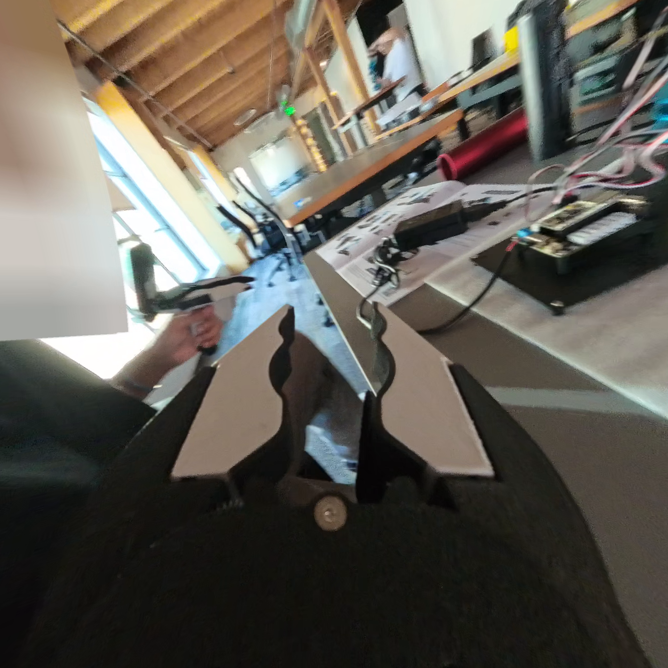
the point at 194,243 distance from lens - 456 cm
deeper of the point at 612,356 and the point at 318,180 - the point at 318,180
depth at the point at 441,100 - 202 cm
the point at 142,116/the point at 582,333 closer to camera - the point at 582,333
the point at 194,243 / the point at 441,100 distance - 397 cm
dist the point at 318,180 to the point at 612,356 - 182 cm
viewer distance to the point at 606,366 - 17 cm
